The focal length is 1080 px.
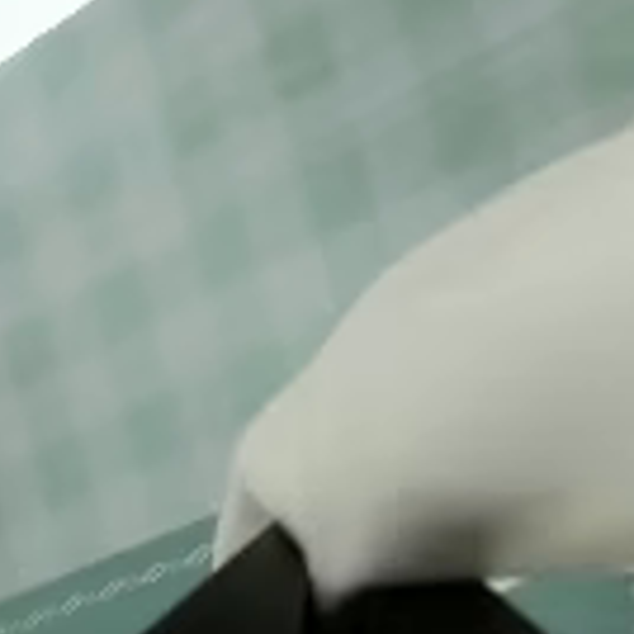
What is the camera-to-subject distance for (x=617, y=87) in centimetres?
52.5

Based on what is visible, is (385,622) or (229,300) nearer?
(385,622)

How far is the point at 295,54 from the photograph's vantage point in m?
0.609

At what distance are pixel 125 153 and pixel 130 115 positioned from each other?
23mm

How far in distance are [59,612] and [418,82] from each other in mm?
404

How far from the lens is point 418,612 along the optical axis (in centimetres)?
14.5

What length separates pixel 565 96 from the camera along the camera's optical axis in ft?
1.764

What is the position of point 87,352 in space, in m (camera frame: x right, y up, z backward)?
(-0.145, -0.022, -0.685)

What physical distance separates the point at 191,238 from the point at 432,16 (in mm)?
191

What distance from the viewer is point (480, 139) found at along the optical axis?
0.559 m

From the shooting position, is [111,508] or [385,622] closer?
[385,622]

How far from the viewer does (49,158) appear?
27.37 inches

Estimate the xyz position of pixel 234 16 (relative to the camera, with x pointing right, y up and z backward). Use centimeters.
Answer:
(-4.8, 17.4, -62.7)

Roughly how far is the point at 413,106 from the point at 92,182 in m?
0.220

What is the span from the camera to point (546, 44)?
0.542 meters

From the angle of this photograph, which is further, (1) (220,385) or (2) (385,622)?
(1) (220,385)

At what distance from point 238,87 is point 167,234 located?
98mm

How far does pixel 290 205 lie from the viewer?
24.15 inches

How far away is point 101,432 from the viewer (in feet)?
2.233

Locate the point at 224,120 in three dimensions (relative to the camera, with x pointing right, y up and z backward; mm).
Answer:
(-54, 115, -633)

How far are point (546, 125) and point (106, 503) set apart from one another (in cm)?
35.4
